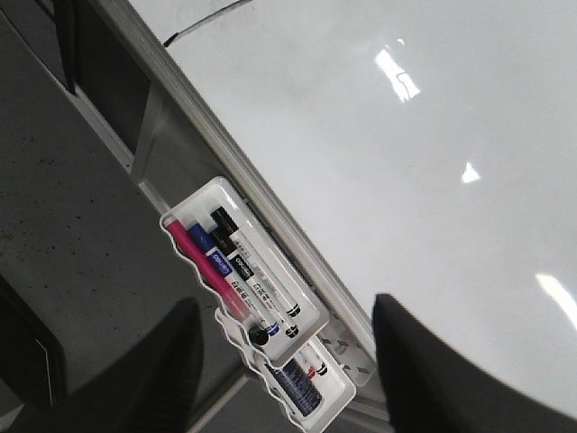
- jaw tips to the marker at (201, 238) forward along the gripper's axis: 0.32 meters
- lateral gap from the fingertips to the marker at (201, 238): Left: 0.09 meters
